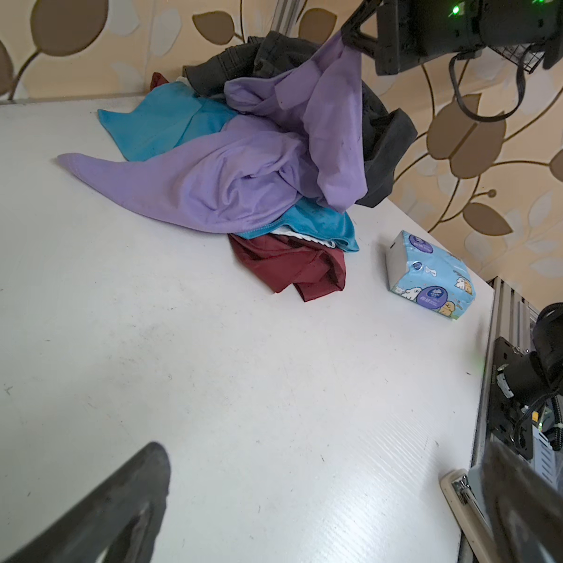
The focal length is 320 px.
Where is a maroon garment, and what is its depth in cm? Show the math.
Location: (286, 263)
Edges: (234, 253), (345, 280)
Size in the image = √((345 − 234)² + (280 − 253)²) = 114 px
Real size ≈ 15.5 cm
Depth = focal length × real size / size in the image = 320 × 15.5 / 114 = 43.5 cm
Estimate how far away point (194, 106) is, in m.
0.47
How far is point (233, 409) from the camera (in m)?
0.30
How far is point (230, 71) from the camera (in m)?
0.46
